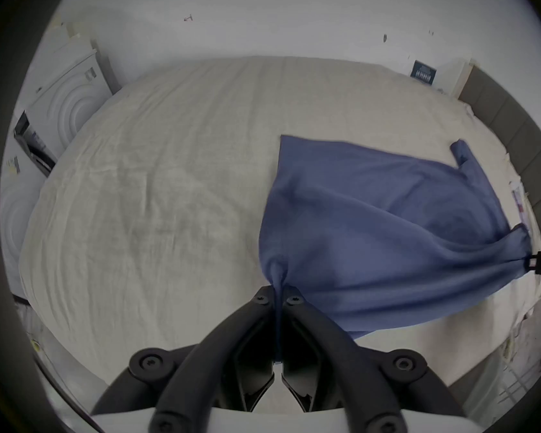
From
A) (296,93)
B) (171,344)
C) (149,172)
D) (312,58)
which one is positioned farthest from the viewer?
(312,58)

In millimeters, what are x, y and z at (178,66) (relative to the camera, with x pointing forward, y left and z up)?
(642, 481, 751)

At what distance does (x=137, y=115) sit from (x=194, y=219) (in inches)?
18.34

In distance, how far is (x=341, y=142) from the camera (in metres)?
0.30

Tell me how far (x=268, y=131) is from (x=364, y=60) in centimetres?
85.8

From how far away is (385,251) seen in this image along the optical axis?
0.20 meters

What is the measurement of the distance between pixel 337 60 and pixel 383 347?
1.03 metres

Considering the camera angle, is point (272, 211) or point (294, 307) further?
point (272, 211)

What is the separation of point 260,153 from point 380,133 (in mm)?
273

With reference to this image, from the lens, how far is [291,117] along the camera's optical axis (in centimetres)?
34.7

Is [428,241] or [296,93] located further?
[296,93]

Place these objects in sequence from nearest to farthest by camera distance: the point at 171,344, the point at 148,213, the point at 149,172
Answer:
1. the point at 171,344
2. the point at 148,213
3. the point at 149,172

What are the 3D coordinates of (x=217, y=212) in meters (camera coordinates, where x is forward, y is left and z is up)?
(0.254, 0.076, 0.006)

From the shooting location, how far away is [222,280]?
21.4cm

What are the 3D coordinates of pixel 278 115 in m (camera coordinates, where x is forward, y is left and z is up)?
(0.351, -0.016, 0.215)

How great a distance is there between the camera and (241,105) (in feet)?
1.23

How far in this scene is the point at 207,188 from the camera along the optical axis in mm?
272

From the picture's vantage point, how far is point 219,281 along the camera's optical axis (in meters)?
0.21

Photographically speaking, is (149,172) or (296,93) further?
(296,93)

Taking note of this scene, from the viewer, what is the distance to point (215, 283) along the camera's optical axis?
0.21 meters

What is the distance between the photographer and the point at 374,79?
48.9cm

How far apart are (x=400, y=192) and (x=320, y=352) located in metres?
0.28

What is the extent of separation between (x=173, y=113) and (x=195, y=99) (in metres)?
0.07
